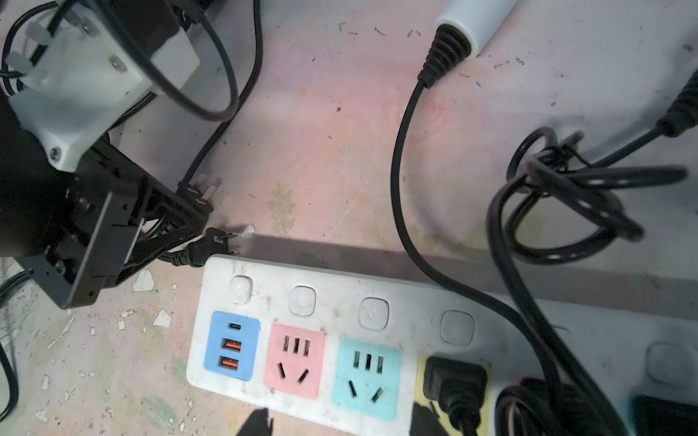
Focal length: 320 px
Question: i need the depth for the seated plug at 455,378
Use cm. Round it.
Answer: 14 cm

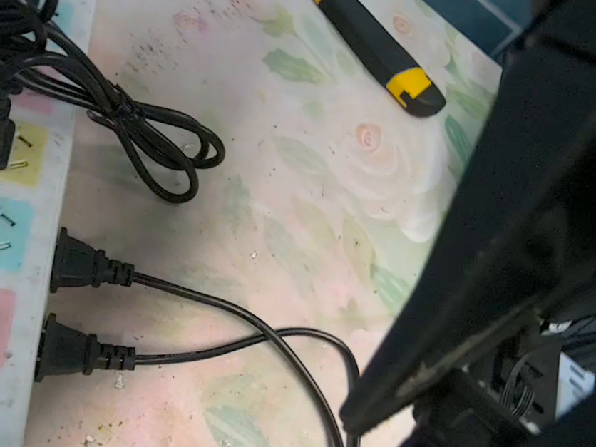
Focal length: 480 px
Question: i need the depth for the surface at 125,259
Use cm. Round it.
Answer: 25 cm

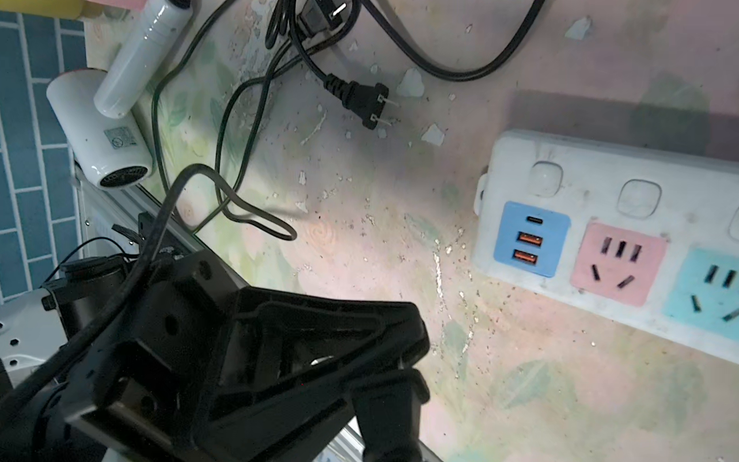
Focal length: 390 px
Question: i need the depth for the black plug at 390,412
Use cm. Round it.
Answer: 11 cm

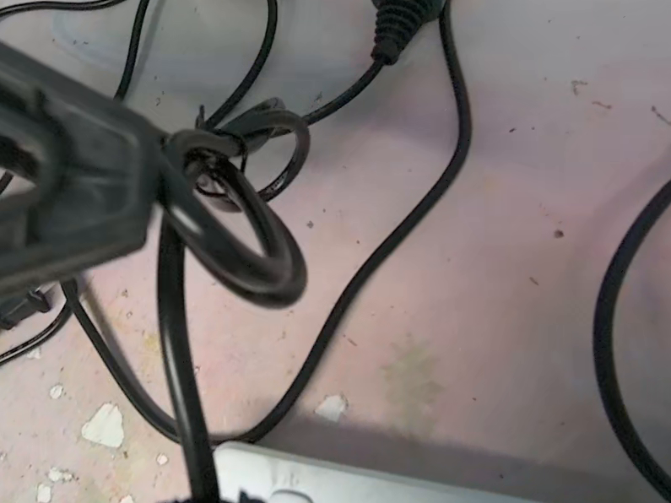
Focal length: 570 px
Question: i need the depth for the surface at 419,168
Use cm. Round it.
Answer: 26 cm

